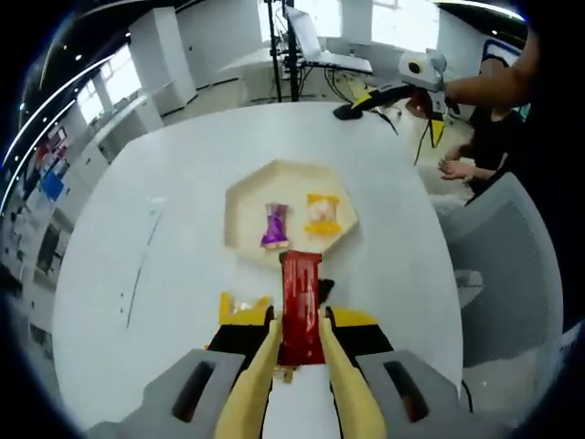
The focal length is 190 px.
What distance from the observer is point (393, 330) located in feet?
0.685

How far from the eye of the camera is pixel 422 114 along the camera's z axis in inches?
11.34

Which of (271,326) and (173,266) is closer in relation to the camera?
(271,326)

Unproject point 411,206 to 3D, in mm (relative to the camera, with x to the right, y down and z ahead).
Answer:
(211, -32, 317)

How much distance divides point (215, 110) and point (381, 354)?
3235 mm

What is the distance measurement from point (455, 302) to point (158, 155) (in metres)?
0.855

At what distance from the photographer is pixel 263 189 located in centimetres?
35.1

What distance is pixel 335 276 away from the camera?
0.853ft

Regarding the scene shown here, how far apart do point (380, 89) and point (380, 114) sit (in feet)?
0.911

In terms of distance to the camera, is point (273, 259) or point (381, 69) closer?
point (273, 259)

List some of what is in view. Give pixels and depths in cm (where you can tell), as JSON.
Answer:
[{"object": "cream hexagonal tray", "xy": [239, 206], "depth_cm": 33.1}, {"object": "red food packet", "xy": [300, 295], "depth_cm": 13.6}, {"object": "purple wrapped sweet", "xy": [274, 224], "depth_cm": 28.2}, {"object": "grey mesh chair", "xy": [512, 265]}, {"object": "yellow packet", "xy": [322, 214], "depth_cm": 29.3}, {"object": "stand", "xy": [292, 57], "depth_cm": 59.5}]

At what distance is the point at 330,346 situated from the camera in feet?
0.228

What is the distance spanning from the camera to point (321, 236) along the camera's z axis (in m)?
0.286

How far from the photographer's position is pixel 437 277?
24.0cm

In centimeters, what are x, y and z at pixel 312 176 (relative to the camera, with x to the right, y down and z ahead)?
(2.4, -8.5, 34.9)

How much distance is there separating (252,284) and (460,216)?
0.391 metres

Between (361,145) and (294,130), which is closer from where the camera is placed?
(361,145)

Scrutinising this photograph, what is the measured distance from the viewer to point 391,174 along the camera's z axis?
364 mm
